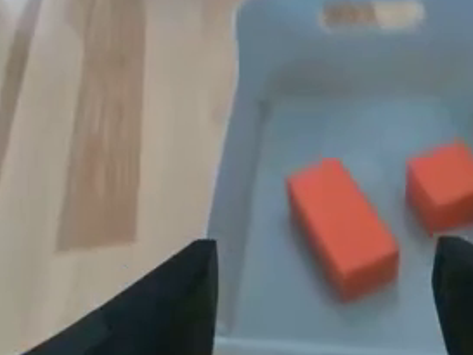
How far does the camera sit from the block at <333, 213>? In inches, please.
10.3 in
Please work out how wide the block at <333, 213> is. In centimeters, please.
3.3 cm
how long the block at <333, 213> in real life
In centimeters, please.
6.7 cm
